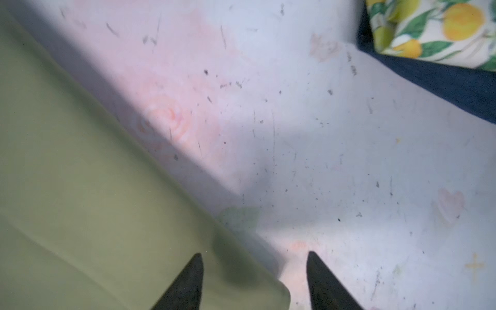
Input: Give the lateral move that would center the gripper on the lemon-print skirt at <443, 31>. Use cm. Format: JSON Positive means right.
Output: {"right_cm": 12.6}
